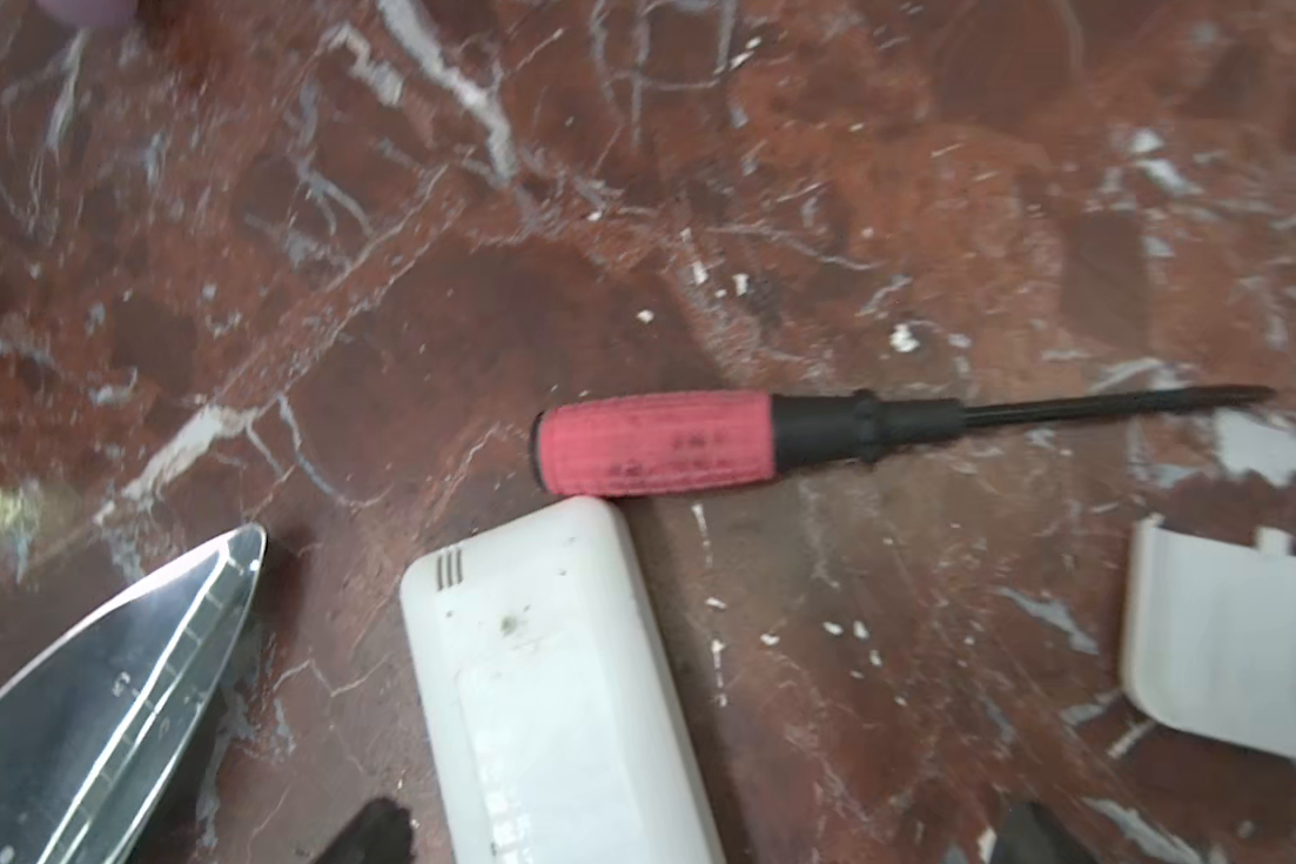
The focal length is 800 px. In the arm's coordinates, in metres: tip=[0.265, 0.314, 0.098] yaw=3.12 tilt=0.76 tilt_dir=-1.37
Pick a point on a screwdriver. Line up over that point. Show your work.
Screwdriver: pixel (664, 443)
Where the gripper would land: (767, 734)
Offset right in the picture: about -0.018 m
Offset up in the picture: about 0.059 m
Picture right, in the arm's axes = (cos(yaw), sin(yaw)) = (cos(3.12), sin(3.12)) = (-1.000, 0.022)
Picture up, in the arm's axes = (-sin(yaw), cos(yaw)) = (-0.022, -1.000)
Move = offset right * picture right + offset up * picture up = -0.018 * (-1.000, 0.022) + 0.059 * (-0.022, -1.000) = (0.017, -0.059) m
Goal = tip + move = (0.265, 0.314) + (0.017, -0.059) = (0.282, 0.255) m
Length of the move = sqrt(0.017^2 + (-0.059)^2) = 0.061 m
Lined up before the move (within 0.02 m)? 0.061 >= 0.02, so no
